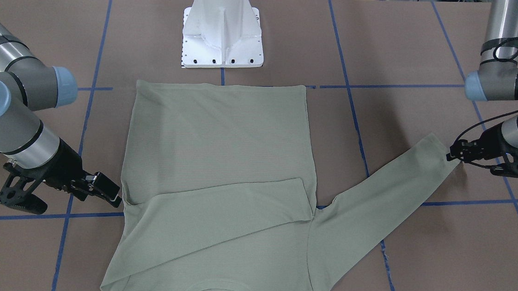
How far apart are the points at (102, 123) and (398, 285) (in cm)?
90.2
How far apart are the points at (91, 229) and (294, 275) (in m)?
0.52
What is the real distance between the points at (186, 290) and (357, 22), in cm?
105.0
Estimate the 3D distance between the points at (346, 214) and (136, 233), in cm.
53.3
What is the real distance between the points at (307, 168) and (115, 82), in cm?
63.9
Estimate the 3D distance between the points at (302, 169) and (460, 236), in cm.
44.3
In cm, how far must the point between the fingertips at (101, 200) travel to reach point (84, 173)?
10.9
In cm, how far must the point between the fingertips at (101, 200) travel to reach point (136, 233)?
14.6
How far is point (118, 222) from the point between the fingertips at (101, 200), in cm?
15.6
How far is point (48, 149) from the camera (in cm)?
50.9
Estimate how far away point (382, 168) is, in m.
0.90
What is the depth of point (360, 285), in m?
0.77
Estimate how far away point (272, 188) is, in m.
0.85
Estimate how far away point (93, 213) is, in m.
0.81
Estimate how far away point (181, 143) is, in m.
0.91
